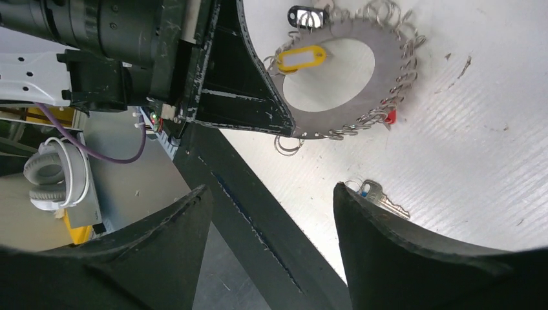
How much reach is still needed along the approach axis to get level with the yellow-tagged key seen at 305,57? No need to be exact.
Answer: 19 cm.
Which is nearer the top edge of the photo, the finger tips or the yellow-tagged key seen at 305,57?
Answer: The yellow-tagged key seen at 305,57 is closer to the top edge than the finger tips.
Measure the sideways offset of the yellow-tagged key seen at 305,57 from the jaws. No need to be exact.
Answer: 3 cm right, roughly.
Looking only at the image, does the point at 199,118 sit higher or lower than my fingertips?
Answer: In the image, the point at 199,118 appears higher than the fingertips.
